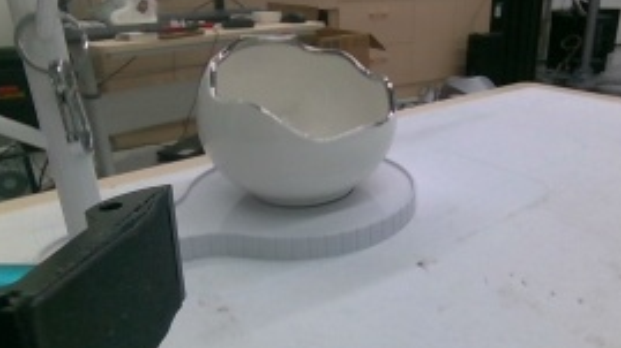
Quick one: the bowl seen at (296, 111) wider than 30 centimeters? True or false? False.
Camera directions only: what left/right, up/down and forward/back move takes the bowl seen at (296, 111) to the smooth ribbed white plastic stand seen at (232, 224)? Left 3 centimeters, down 8 centimeters, back 8 centimeters.
